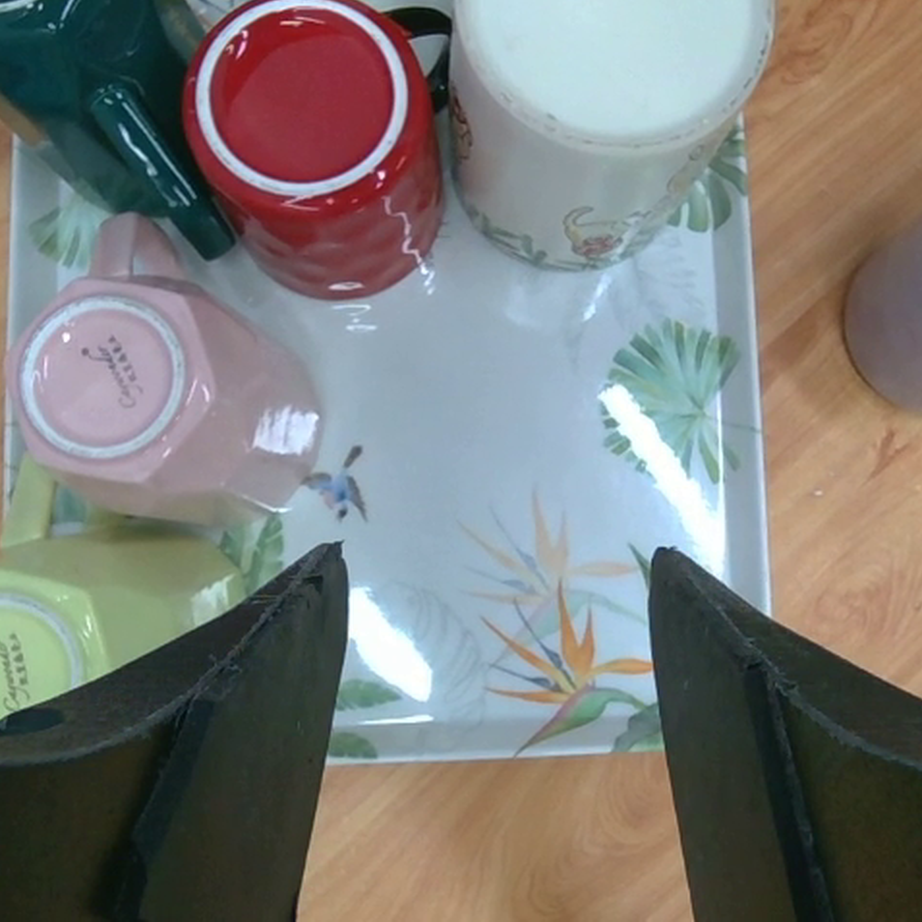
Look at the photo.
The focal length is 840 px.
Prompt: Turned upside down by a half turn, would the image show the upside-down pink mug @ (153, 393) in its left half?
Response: No.

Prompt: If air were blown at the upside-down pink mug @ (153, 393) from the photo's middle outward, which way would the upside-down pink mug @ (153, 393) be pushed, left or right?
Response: Left.

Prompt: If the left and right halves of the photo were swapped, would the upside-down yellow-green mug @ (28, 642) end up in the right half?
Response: Yes.

